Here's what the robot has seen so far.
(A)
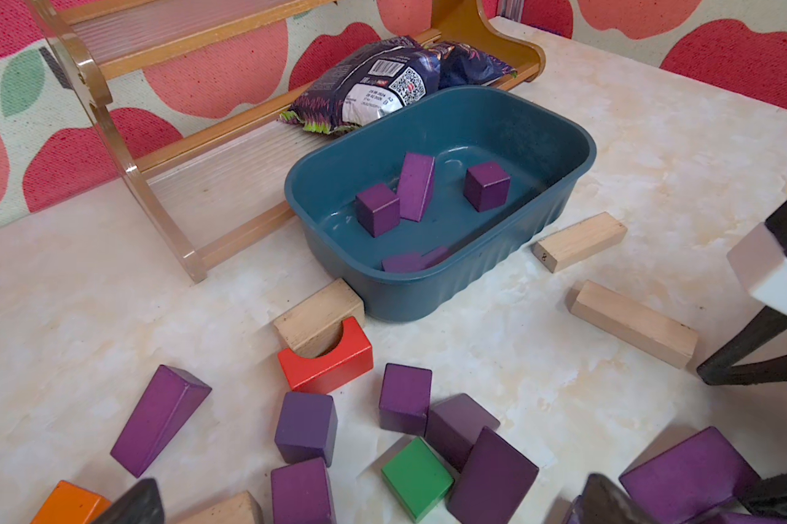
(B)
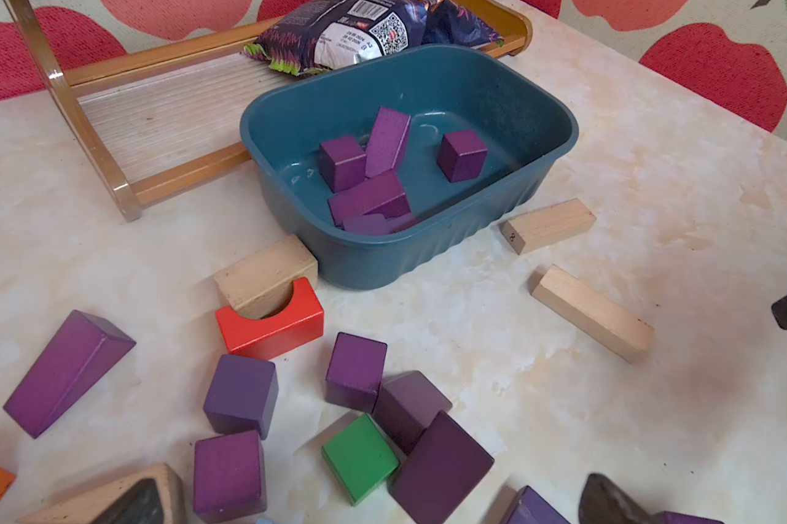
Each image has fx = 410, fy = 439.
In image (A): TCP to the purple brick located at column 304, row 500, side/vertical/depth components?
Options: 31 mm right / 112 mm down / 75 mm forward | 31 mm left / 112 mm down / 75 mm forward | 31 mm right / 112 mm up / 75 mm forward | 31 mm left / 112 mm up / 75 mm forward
31 mm left / 112 mm down / 75 mm forward
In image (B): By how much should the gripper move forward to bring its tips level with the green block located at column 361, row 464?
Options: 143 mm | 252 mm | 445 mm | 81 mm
81 mm
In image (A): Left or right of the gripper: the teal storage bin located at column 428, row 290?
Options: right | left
right
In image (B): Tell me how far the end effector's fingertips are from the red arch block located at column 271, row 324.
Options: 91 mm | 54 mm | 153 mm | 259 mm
153 mm
